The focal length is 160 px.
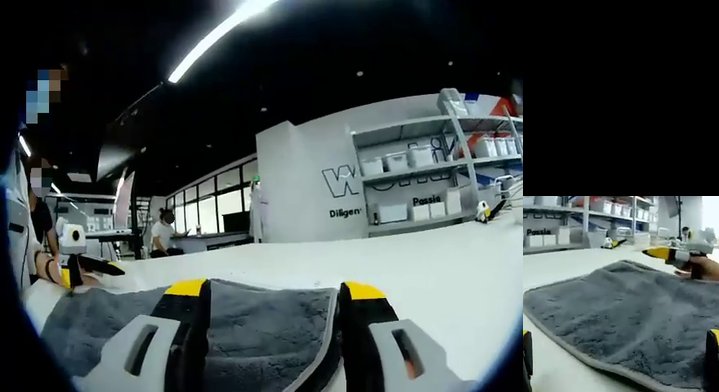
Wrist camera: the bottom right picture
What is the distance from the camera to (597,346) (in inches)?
6.08

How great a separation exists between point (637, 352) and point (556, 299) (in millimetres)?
160

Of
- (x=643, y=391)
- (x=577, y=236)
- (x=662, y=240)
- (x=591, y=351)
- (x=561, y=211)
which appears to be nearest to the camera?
(x=643, y=391)

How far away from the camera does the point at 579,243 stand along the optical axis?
97.97 inches

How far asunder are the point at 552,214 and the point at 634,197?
1.88m

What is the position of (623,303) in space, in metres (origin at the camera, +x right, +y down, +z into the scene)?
(0.004, 0.015, 0.246)

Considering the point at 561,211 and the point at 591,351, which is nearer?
the point at 591,351

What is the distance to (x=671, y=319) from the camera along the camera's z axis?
20.0cm

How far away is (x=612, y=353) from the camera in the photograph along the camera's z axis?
0.474 ft

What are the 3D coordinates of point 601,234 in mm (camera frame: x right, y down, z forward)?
(-327, -992, 2555)

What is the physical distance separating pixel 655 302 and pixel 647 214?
173.92 inches

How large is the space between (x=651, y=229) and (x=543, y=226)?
353.3 cm

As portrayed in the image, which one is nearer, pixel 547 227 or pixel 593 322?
pixel 593 322

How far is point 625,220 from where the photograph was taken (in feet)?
13.01

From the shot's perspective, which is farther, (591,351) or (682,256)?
(682,256)

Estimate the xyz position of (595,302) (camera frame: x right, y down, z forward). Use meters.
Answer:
(-0.039, 0.014, 0.248)

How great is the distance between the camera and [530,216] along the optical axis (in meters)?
2.10

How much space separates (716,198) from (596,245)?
506.5cm

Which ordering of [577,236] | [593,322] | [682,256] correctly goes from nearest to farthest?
1. [593,322]
2. [682,256]
3. [577,236]

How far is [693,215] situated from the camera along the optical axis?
16.848ft

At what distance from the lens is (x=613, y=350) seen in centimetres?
15.0

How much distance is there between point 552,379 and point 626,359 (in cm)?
6.7

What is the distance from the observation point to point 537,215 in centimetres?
220.8
